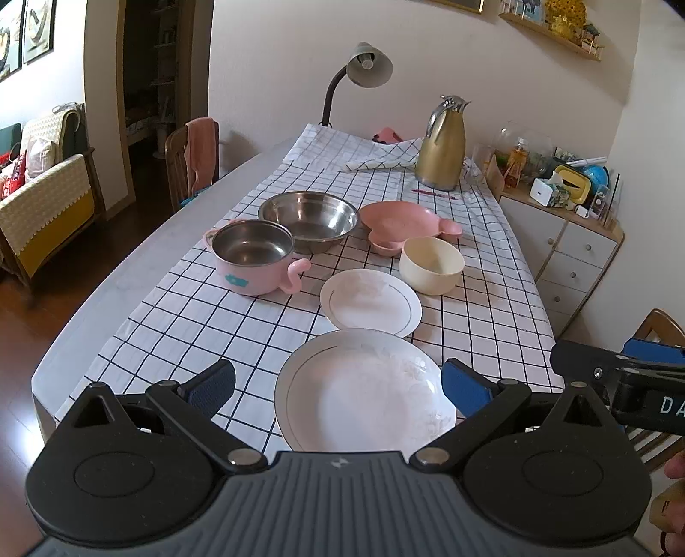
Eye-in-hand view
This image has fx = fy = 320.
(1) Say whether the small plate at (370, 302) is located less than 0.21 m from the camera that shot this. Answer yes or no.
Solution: no
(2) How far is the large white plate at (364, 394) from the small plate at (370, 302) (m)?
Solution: 0.174
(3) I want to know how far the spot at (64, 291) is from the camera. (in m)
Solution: 1.346
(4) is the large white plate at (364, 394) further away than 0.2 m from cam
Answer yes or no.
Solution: yes
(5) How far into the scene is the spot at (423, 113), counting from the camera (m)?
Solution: 1.170
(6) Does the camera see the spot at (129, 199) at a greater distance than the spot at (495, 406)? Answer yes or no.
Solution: yes
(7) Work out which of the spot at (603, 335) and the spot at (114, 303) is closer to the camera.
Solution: spot at (114, 303)
